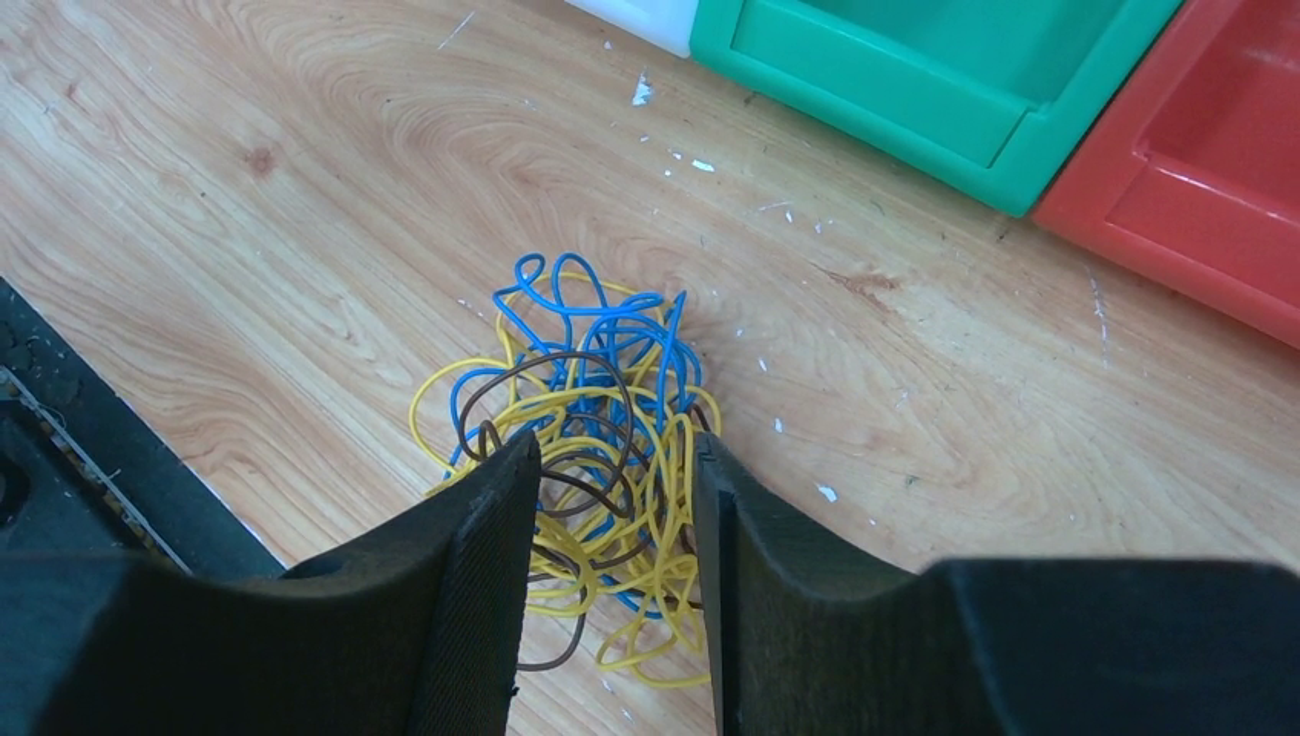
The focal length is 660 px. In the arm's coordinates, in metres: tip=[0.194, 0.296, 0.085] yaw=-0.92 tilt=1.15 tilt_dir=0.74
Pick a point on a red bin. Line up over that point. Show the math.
Red bin: pixel (1171, 198)
Going straight down, the gripper lands at: (656, 474)
Error right in the picture ≈ 0.139 m
Error up in the picture ≈ 0.065 m
Picture right, in the arm's axes = (cos(yaw), sin(yaw)) = (cos(-0.92), sin(-0.92)) = (0.606, -0.796)
Picture up, in the arm's axes = (-sin(yaw), cos(yaw)) = (0.796, 0.606)
Move = error right × picture right + error up × picture up = 0.139 × (0.606, -0.796) + 0.065 × (0.796, 0.606) = (0.136, -0.071) m
Target = tip + move = (0.194, 0.296) + (0.136, -0.071) = (0.330, 0.225) m
Length of the move = √(0.136² + (-0.071)²) = 0.153 m
Lined up already (within 0.02 m)? 0.153 ≥ 0.02, so no
